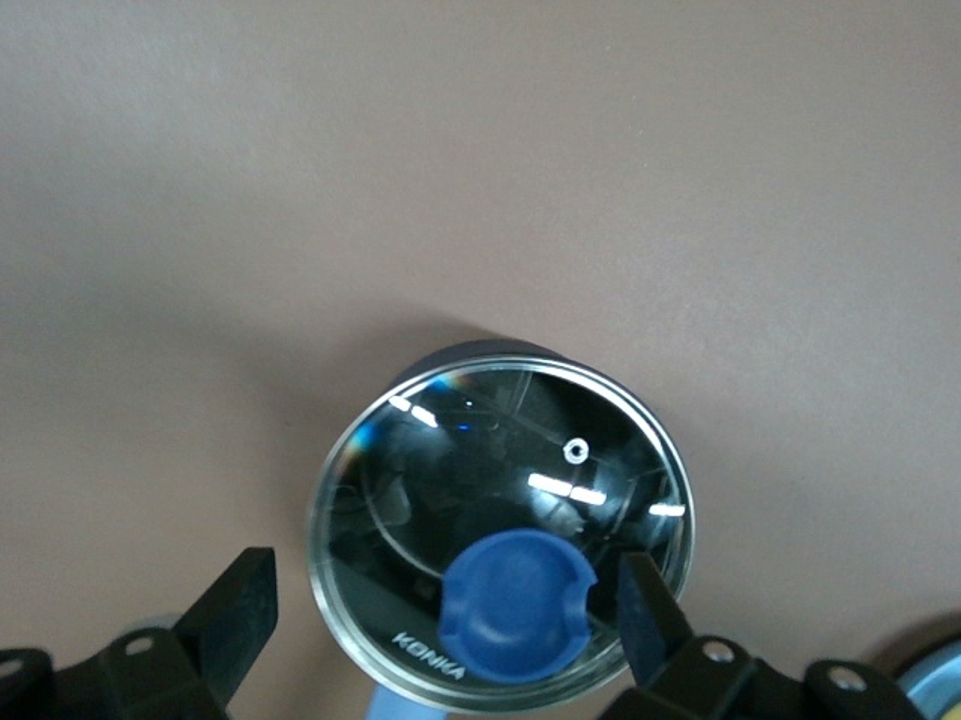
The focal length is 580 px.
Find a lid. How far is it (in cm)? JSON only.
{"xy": [488, 443], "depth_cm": 29.1}
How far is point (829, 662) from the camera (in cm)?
10.3
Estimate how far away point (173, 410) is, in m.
0.32
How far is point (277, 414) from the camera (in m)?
0.32
